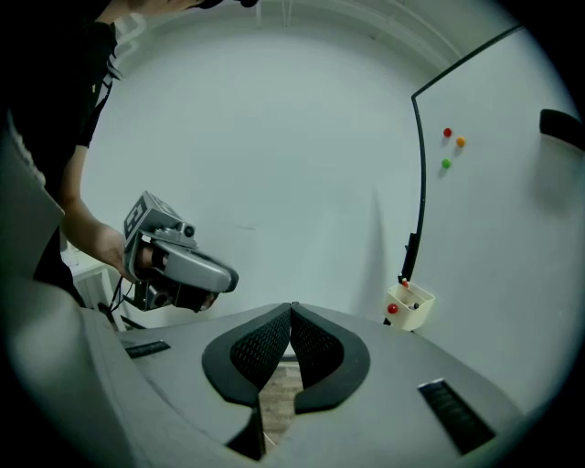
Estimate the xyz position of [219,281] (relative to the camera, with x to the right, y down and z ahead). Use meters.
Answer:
(-0.072, 0.048, 0.123)

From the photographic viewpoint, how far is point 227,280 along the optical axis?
0.126 meters

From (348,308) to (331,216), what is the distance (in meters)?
0.676

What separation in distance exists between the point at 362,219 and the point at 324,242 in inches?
11.13

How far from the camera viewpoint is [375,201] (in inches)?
31.56

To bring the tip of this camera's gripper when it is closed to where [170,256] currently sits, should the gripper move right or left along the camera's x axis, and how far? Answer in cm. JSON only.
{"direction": "left", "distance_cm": 12.2}

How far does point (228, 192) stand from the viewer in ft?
2.279

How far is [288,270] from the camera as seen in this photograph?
789 millimetres

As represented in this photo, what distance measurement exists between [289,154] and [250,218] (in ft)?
1.359

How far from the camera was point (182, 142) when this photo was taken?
2.006 ft

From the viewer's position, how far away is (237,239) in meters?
0.733

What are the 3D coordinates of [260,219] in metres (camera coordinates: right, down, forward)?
(-0.179, -0.071, 0.735)

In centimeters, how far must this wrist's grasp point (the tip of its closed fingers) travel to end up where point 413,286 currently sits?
49.5

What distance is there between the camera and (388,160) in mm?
780

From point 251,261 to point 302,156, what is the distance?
25.95 inches

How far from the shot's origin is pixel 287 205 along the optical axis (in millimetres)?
743

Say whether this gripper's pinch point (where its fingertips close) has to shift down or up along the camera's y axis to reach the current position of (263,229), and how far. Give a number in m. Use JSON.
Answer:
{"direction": "up", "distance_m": 0.069}

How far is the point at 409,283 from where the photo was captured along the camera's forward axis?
37.4cm

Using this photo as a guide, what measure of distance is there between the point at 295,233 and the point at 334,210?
26.0cm

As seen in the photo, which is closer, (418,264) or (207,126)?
(418,264)

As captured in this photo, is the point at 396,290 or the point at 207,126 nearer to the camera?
the point at 396,290

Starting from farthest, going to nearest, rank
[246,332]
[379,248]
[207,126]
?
[379,248]
[207,126]
[246,332]

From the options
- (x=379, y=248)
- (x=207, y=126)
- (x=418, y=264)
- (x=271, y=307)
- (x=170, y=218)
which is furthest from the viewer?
(x=379, y=248)

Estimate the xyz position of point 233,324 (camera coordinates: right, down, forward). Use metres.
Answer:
(-0.035, 0.054, 0.068)

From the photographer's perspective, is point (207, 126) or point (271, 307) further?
point (207, 126)

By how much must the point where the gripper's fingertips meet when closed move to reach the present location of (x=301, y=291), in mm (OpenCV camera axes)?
(58, 309, 711)

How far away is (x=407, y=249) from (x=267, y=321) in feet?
1.725
